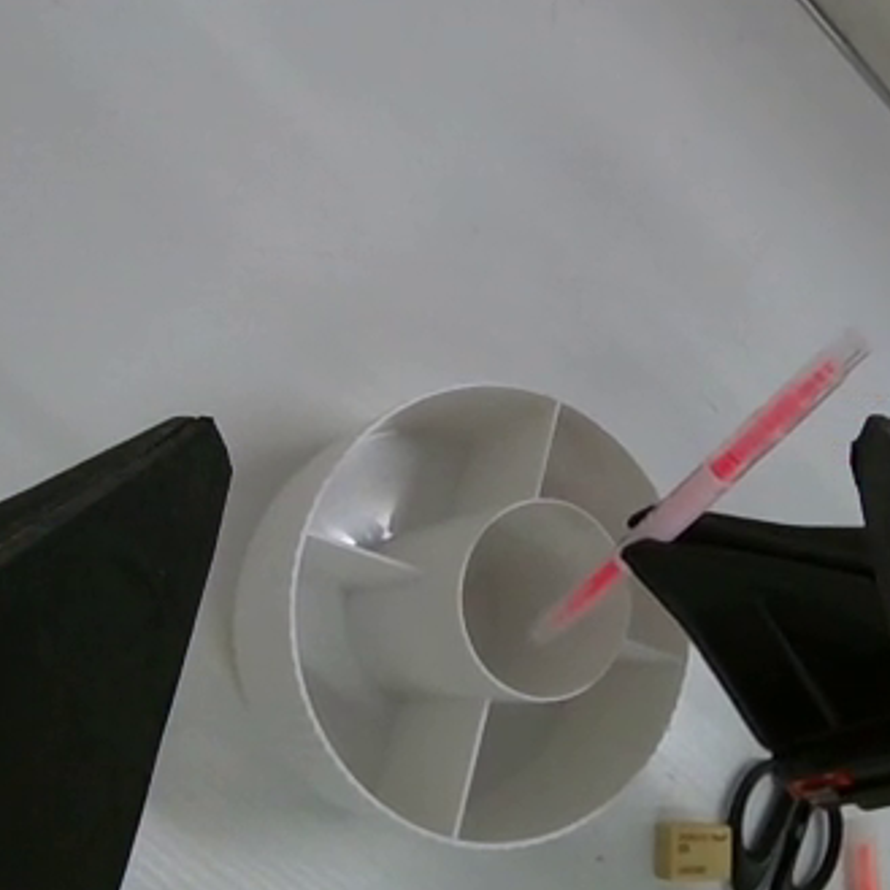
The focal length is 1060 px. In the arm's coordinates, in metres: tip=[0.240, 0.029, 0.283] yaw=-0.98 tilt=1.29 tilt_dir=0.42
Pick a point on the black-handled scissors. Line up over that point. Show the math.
Black-handled scissors: at (769, 877)
Going straight down, the gripper lands at: (153, 605)
Offset right in the picture: about 0.281 m
Offset up in the picture: about -0.108 m
Picture right, in the arm's axes = (cos(yaw), sin(yaw)) = (cos(-0.98), sin(-0.98)) = (0.557, -0.830)
Picture up, in the arm's axes = (-sin(yaw), cos(yaw)) = (0.830, 0.557)
Move = offset right * picture right + offset up * picture up = 0.281 * (0.557, -0.830) + (-0.108) * (0.830, 0.557) = (0.067, -0.293) m
Target = tip + move = (0.240, 0.029) + (0.067, -0.293) = (0.307, -0.264) m
Distance to move = sqrt(0.067^2 + (-0.293)^2) = 0.301 m
Lined up before the move (within 0.02 m)? 0.301 >= 0.02, so no
